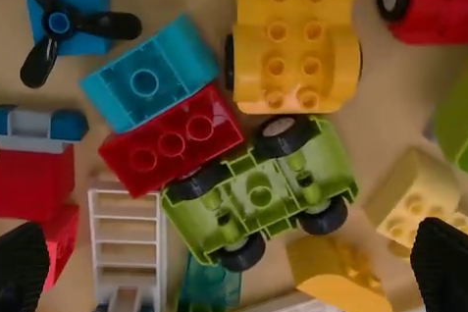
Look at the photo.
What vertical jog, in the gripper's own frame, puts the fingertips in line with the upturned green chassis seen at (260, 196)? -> In the tool frame, the vertical correction needed to align with the upturned green chassis seen at (260, 196) is 6.1 cm down.
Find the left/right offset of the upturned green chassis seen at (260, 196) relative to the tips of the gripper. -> For the upturned green chassis seen at (260, 196): 1.5 cm right.
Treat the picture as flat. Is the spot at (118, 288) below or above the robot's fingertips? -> In the picture, the spot at (118, 288) is below the robot's fingertips.
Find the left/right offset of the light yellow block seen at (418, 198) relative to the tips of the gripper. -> For the light yellow block seen at (418, 198): 10.3 cm right.
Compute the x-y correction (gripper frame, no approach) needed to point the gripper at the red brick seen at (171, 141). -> In gripper coordinates, pointing the fingers straight at the red brick seen at (171, 141) calls for a shift of 2.9 cm left and 2.5 cm down.
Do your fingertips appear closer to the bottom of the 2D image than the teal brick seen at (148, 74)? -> Yes.
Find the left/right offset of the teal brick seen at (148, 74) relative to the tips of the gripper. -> For the teal brick seen at (148, 74): 3.8 cm left.
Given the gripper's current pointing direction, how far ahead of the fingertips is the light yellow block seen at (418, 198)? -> Approx. 9.5 cm.
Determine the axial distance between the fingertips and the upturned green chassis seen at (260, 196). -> About 9.0 cm, forward only.
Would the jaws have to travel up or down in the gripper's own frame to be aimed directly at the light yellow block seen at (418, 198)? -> In the tool frame, the vertical direction toward the light yellow block seen at (418, 198) is down.
